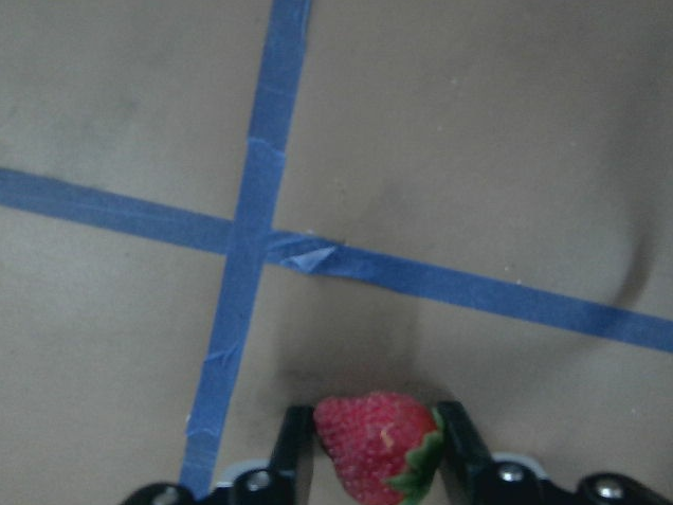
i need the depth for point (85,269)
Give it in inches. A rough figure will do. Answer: 5 in
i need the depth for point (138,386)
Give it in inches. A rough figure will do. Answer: 6 in
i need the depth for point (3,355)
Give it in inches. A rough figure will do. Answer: 6 in
